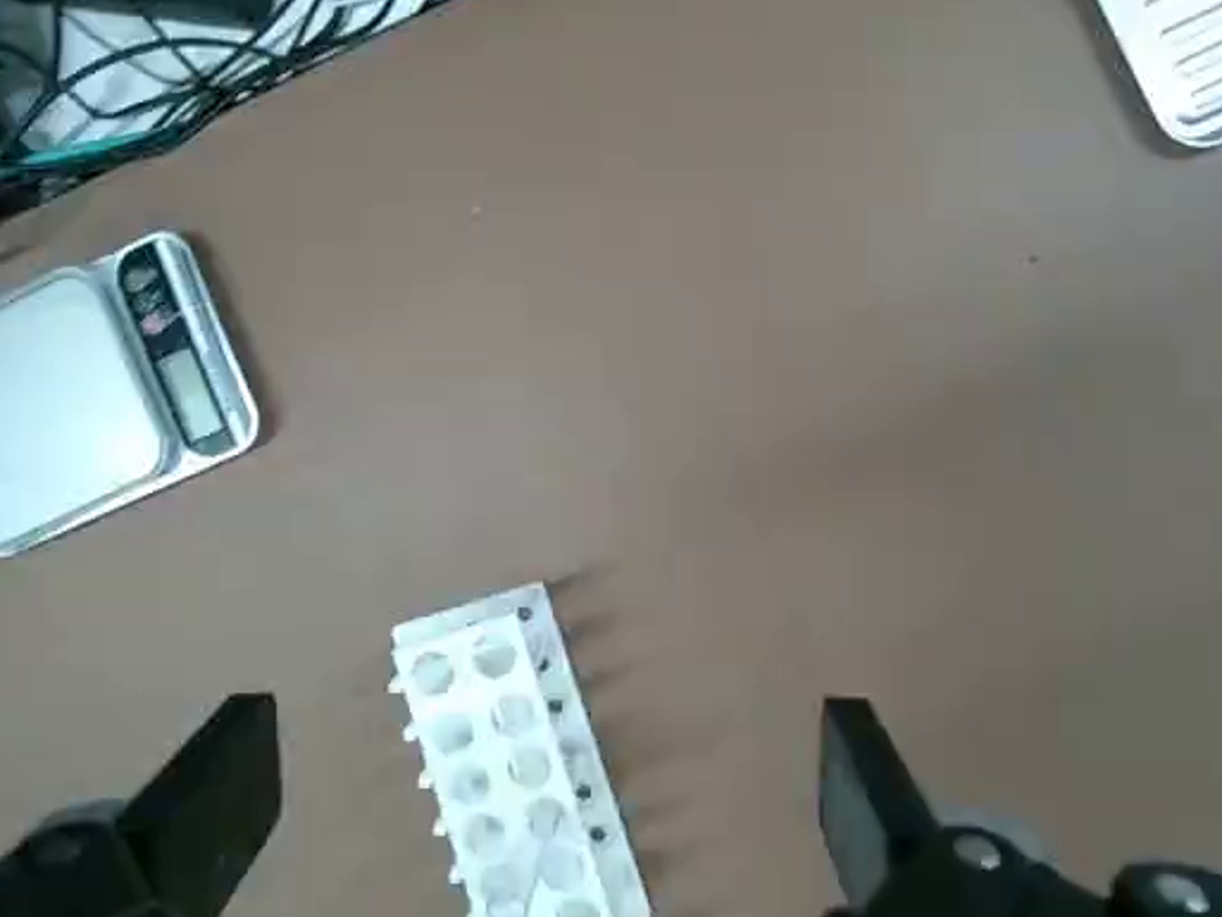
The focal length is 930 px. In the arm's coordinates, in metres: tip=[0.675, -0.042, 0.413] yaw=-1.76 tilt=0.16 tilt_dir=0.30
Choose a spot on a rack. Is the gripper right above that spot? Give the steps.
Rack: at (518, 768)
Going straight down, the gripper lands at: (654, 502)
Error right in the image ≈ -0.068 m
Error up in the image ≈ -0.130 m
Image right, in the arm's axes = (cos(yaw), sin(yaw)) = (cos(-1.76), sin(-1.76)) = (-0.188, -0.982)
Image up, in the arm's axes = (-sin(yaw), cos(yaw)) = (0.982, -0.188)
Move = error right × image right + error up × image up = -0.068 × (-0.188, -0.982) + (-0.130) × (0.982, -0.188) = (-0.115, 0.091) m
Target = tip + move = (0.675, -0.042) + (-0.115, 0.091) = (0.560, 0.049) m
Length of the move = √((-0.115)² + 0.091²) = 0.147 m
Lined up (within 0.02 m)? 0.147 ≥ 0.02, so no
